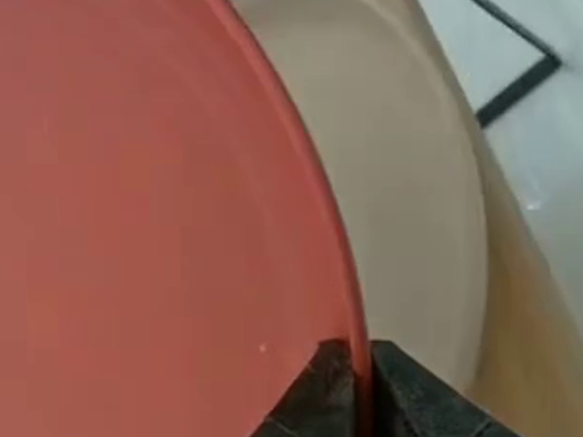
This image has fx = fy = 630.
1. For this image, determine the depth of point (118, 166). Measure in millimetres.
Approximately 128 millimetres.
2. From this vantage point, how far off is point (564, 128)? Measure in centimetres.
Approximately 28.8 centimetres.
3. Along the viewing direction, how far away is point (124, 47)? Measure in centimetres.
Approximately 12.1 centimetres.
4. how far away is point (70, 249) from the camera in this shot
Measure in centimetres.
Approximately 13.6 centimetres.
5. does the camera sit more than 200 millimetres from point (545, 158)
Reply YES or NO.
YES.
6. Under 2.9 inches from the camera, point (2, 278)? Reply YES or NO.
NO.
